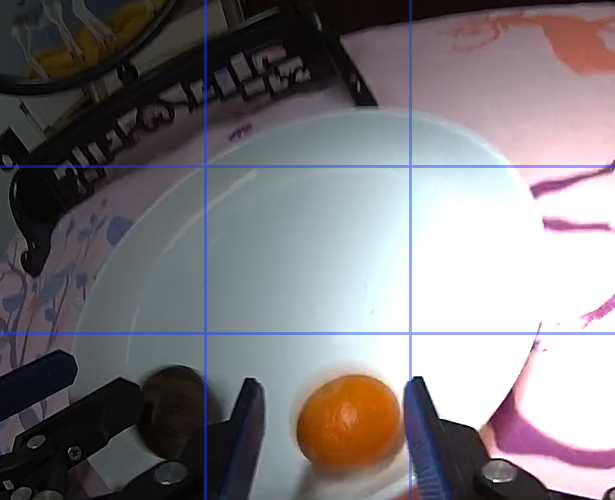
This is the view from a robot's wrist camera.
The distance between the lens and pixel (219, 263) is eleven inches.
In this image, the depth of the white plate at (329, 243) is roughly ten inches.
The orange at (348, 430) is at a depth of five inches.
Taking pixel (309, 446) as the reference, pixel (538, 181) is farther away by three inches.
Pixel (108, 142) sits sixteen inches from the camera.
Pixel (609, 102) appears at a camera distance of ten inches.
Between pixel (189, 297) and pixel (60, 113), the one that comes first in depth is pixel (189, 297).
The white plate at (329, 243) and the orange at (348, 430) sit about five inches from each other.
